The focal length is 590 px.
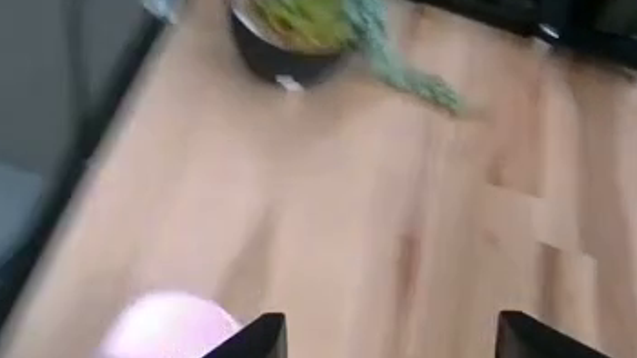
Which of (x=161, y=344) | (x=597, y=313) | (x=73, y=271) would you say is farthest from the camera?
(x=597, y=313)

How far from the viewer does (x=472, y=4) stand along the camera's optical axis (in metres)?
0.550

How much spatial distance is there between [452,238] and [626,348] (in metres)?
0.142

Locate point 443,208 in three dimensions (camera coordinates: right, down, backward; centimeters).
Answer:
(9.2, 2.2, -43.2)

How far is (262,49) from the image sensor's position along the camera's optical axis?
0.426 m

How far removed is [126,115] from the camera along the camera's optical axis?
43.8 cm

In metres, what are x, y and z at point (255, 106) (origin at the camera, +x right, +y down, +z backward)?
(-0.047, -0.054, -0.460)

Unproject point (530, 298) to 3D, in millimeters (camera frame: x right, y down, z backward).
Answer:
(148, 84, -400)

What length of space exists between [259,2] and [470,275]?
9.38 inches

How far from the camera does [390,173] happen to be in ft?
1.454

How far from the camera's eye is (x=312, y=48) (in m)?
0.422

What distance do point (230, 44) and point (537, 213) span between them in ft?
0.907

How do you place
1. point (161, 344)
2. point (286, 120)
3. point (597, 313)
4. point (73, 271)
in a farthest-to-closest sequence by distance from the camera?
1. point (286, 120)
2. point (597, 313)
3. point (73, 271)
4. point (161, 344)

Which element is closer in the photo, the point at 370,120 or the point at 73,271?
the point at 73,271

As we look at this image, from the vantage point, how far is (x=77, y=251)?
0.373 m

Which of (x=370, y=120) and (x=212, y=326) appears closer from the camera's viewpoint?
(x=212, y=326)

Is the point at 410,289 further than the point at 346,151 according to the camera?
No

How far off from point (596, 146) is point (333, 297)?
0.887 ft

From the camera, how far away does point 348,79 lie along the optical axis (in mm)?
490

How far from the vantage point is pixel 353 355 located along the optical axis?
0.359m

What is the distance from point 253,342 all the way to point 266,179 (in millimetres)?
336

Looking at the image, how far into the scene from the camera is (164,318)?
32.8 centimetres

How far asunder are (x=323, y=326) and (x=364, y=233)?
0.248ft
